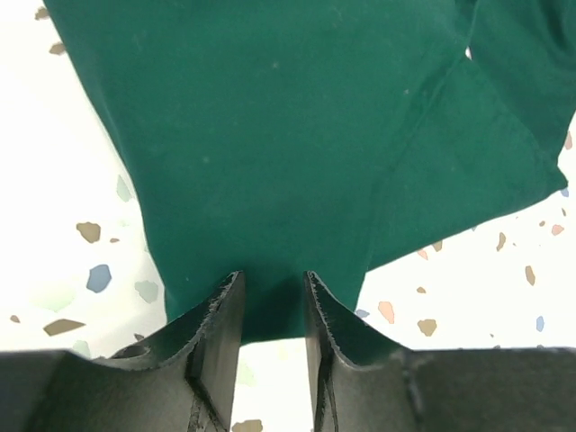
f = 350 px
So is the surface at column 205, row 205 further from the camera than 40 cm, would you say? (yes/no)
No
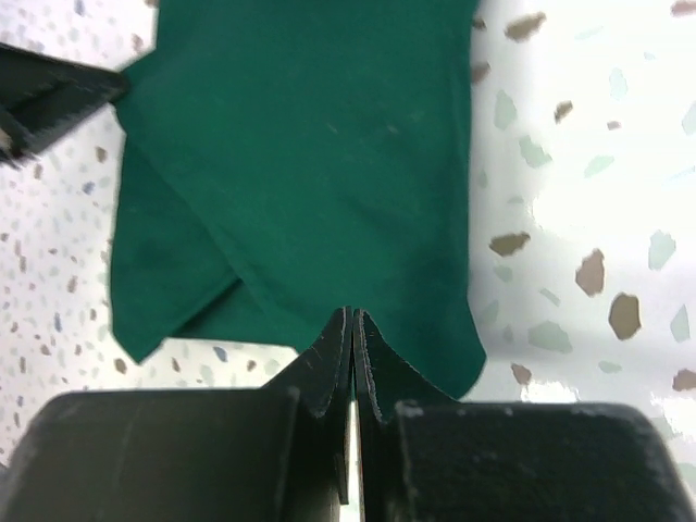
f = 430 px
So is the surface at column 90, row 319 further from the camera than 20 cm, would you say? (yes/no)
Yes
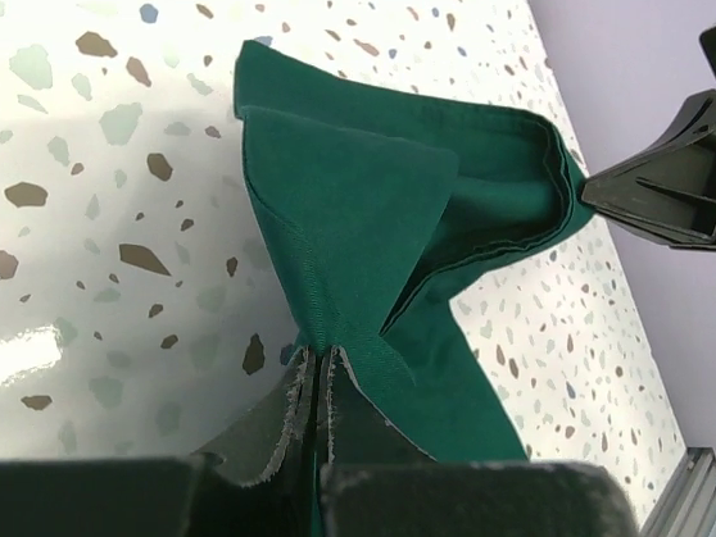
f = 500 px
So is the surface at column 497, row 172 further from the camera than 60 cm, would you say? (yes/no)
No
